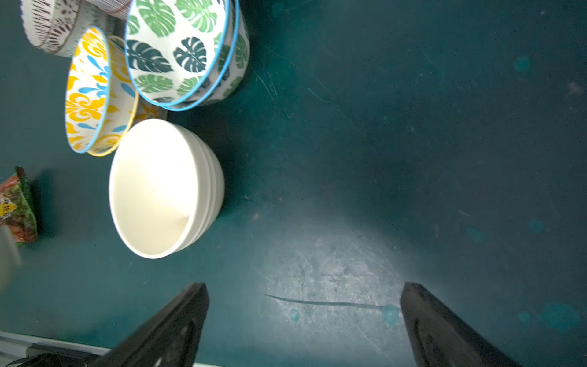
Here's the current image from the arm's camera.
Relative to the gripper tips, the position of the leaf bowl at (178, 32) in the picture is higher.
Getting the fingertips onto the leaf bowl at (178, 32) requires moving 5.1in to the left, 4.8in up and 7.9in forward.
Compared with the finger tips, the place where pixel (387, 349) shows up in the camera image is lower.
